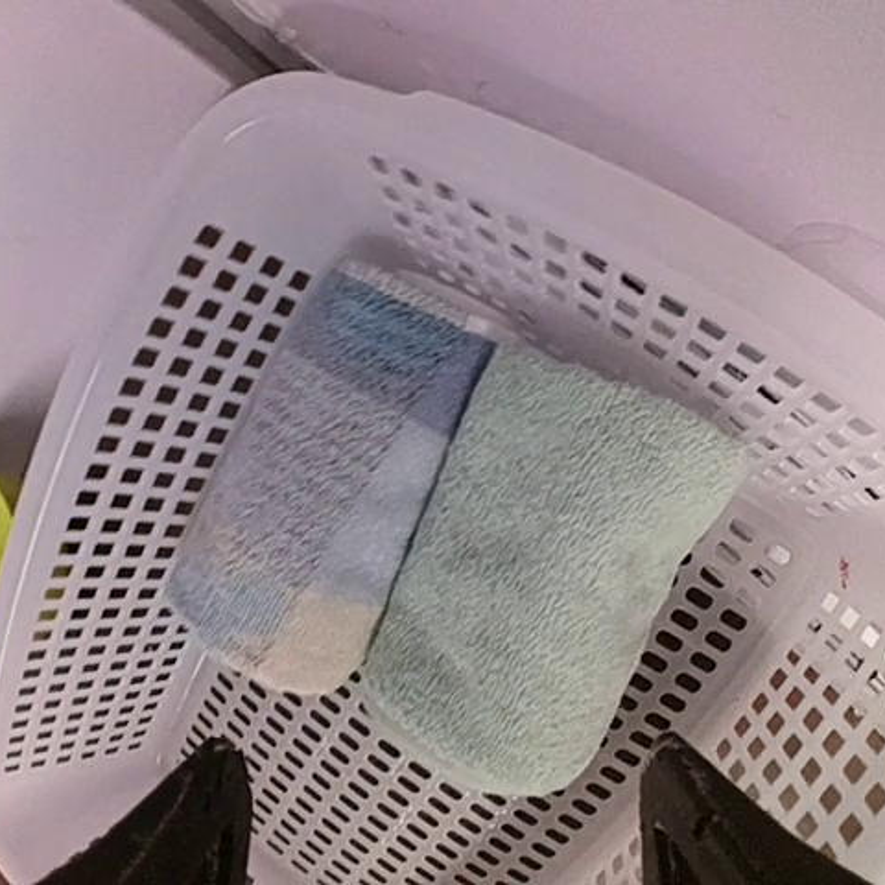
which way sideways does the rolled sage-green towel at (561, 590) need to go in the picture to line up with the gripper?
left
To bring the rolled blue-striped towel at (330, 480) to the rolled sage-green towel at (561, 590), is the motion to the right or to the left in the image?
right
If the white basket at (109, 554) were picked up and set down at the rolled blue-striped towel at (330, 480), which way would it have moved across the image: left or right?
right
